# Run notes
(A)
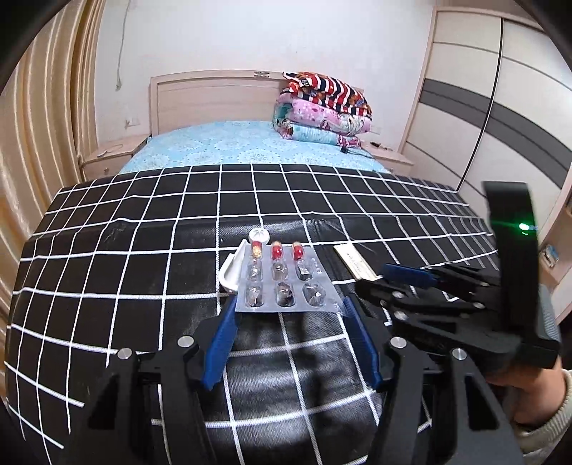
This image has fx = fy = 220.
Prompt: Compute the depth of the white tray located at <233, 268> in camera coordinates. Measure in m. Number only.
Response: 0.17

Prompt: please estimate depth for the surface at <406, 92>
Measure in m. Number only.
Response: 1.58

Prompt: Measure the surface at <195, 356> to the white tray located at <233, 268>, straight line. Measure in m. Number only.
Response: 0.10

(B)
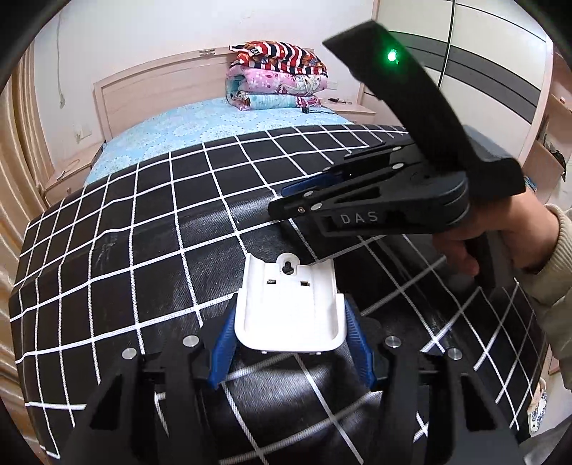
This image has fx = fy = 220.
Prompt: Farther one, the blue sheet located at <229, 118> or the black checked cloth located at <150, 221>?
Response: blue sheet

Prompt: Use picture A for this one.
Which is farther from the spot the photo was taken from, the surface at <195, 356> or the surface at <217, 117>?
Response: surface at <217, 117>

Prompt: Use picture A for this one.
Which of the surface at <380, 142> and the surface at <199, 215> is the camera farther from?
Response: surface at <380, 142>

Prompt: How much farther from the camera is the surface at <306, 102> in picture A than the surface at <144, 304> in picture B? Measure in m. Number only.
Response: 1.07

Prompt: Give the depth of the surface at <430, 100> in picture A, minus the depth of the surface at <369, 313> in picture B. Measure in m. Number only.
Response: 1.34

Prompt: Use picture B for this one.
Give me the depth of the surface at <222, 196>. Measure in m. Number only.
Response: 0.21

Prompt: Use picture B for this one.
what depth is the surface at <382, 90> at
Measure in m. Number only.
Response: 0.07

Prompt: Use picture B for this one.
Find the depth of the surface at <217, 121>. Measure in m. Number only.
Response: 1.04

